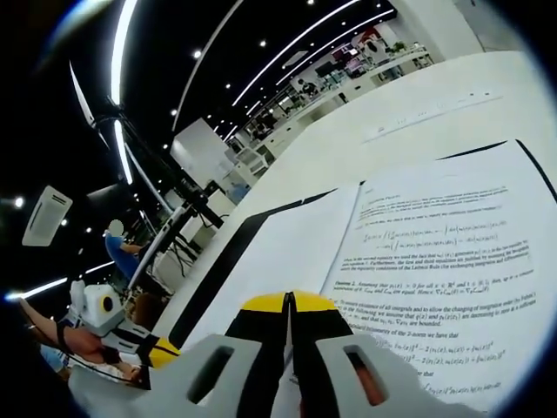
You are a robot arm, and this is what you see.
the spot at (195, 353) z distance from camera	4.5 centimeters
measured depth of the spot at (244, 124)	512.5 centimeters
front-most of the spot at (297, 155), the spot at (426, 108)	The spot at (426, 108)
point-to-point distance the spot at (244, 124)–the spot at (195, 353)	591.2 centimeters
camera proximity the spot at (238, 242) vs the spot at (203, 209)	The spot at (238, 242)
